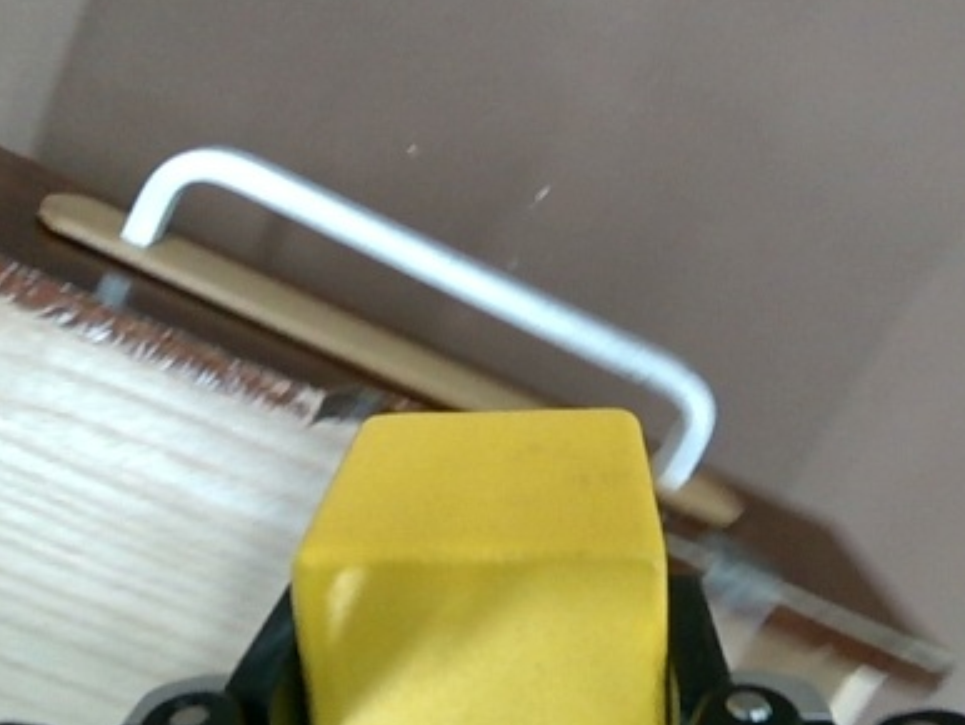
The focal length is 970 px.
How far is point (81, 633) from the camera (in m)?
0.304
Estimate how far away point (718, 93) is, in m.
0.389
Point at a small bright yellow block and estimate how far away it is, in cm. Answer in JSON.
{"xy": [478, 581], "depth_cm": 12.5}
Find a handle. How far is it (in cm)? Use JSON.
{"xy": [228, 168], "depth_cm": 24.1}
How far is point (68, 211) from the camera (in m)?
0.238
